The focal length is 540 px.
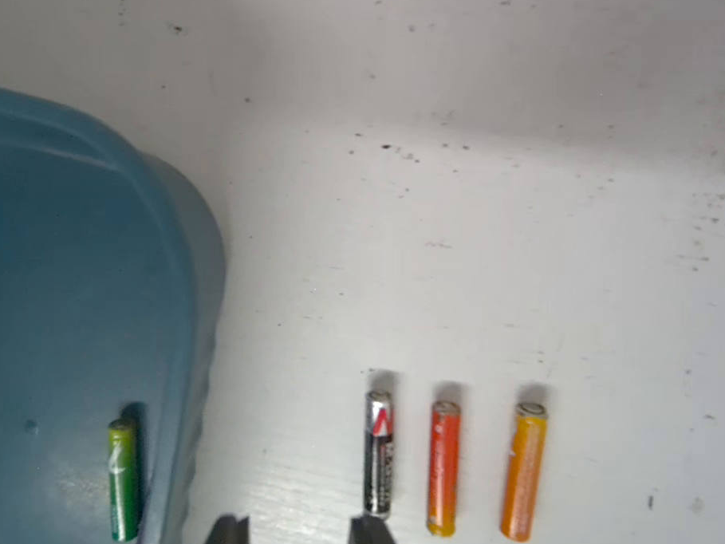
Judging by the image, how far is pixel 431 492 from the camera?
19.8cm

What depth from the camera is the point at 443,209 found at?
0.19 metres

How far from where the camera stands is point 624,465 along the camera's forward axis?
202mm

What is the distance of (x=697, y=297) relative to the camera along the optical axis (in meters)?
0.19

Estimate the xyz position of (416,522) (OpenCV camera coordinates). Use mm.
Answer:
(18, 85, 207)

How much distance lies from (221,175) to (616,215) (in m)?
0.13

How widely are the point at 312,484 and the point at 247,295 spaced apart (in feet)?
0.23

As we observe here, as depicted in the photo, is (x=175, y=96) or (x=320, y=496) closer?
(x=175, y=96)

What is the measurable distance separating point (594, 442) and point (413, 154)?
11.1cm

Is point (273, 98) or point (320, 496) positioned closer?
point (273, 98)

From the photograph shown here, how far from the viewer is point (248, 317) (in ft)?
0.65

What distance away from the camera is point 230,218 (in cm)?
19.1

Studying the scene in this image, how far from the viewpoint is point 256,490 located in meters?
0.21

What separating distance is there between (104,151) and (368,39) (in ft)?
0.32

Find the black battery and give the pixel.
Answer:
[377,452]

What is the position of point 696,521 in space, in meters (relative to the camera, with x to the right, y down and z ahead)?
(0.110, 0.077, 0.204)

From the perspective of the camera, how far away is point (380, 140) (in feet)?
0.61
